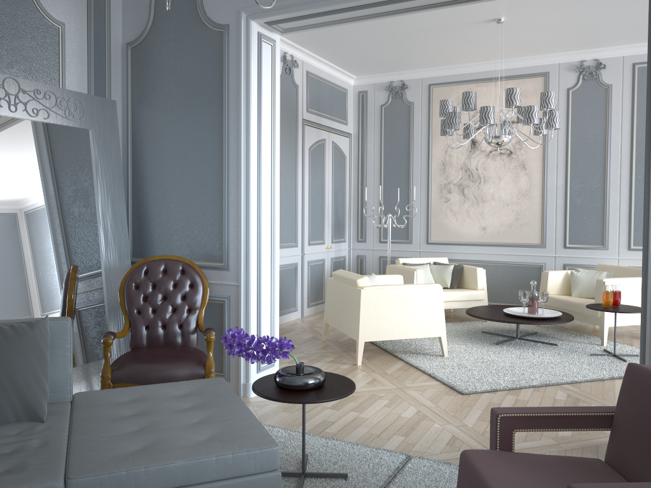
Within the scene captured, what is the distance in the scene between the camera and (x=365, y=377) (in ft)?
12.3

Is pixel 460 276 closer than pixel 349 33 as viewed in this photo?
No

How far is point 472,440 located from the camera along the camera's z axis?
270 centimetres

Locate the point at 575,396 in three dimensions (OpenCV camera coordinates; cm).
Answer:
(149, 97, 337)

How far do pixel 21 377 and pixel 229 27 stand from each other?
2240 mm

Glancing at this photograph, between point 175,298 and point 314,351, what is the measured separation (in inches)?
61.0

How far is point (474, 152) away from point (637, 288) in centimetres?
226

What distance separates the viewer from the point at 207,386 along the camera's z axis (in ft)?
7.55

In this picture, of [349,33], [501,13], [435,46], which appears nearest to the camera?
[501,13]

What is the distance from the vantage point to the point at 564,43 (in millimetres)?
5441

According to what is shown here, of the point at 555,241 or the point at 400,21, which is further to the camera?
the point at 555,241

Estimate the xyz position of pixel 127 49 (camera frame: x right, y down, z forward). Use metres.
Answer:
(-1.28, -1.20, 3.64)

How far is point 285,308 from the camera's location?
5.61 meters

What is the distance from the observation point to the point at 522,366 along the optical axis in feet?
13.0

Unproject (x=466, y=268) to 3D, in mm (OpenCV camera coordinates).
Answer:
(1451, 352, 5783)

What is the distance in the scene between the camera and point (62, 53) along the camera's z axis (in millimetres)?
3275

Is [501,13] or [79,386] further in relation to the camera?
[501,13]

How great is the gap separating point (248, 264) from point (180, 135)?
36.6 inches

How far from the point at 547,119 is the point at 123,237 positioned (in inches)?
134

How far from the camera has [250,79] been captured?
3.25 meters

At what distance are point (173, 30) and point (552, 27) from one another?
3.35 metres

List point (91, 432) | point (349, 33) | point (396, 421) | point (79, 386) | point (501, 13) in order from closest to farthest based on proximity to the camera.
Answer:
point (91, 432)
point (396, 421)
point (79, 386)
point (501, 13)
point (349, 33)

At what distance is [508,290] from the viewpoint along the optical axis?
20.1 feet
